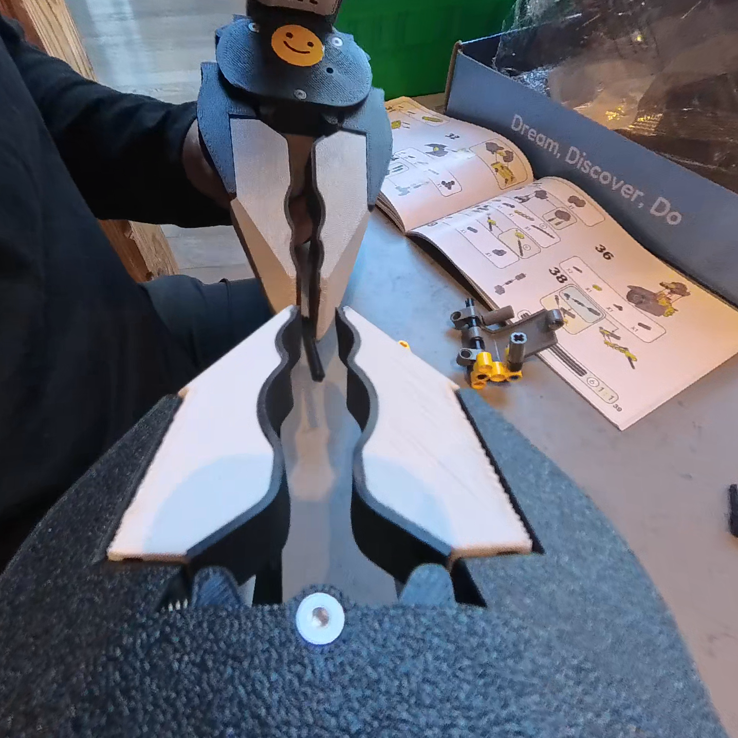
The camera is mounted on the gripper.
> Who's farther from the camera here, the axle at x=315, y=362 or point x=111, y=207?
Point x=111, y=207.
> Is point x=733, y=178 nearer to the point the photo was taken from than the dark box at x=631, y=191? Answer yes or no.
Yes.
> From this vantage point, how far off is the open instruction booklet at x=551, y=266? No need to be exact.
28 centimetres.
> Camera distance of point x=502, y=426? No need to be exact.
9 centimetres.
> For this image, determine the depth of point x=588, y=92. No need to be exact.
34 centimetres.
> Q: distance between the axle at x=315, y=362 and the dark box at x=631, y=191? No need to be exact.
27 centimetres.
